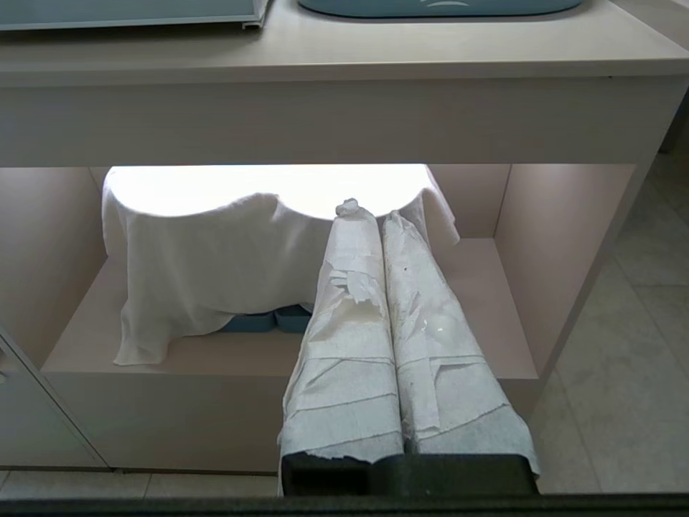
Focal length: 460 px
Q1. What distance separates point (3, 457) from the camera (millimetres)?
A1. I'd estimate 999 mm.

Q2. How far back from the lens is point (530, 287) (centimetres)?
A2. Roughly 78.8 cm.

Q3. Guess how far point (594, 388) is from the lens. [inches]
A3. It's about 46.6 in away.

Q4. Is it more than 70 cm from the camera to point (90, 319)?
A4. Yes.

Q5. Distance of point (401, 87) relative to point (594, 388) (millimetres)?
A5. Best guess: 1068 mm.

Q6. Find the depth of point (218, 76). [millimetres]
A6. That's 422 mm.

